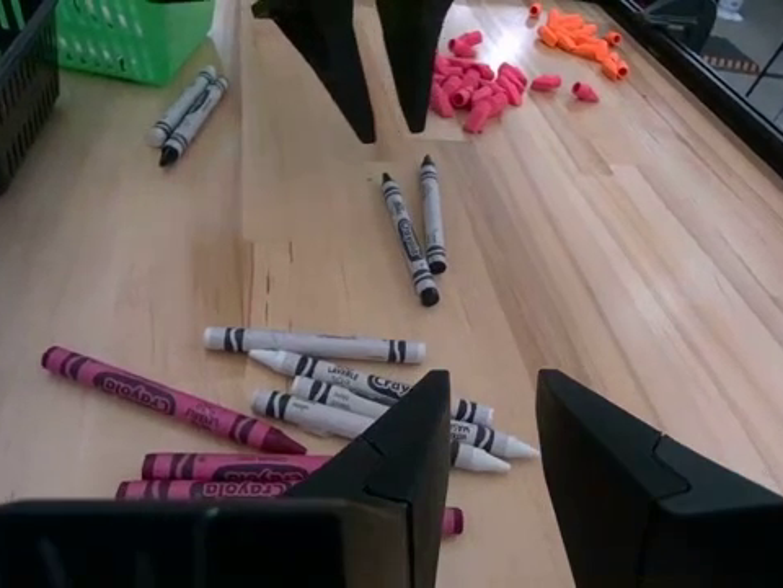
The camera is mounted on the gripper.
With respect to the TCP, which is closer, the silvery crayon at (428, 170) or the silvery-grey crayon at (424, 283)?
The silvery-grey crayon.
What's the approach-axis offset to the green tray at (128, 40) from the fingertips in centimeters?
21.2cm.
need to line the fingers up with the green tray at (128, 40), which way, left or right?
Left.
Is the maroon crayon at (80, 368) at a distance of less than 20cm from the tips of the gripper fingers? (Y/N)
Y.
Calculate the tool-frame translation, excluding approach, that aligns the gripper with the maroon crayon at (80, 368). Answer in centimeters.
Left: 13.1cm, down: 2.7cm.
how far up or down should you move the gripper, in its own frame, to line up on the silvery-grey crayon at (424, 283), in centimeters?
Down: 2.1cm.
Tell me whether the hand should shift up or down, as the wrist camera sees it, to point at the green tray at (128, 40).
Up.
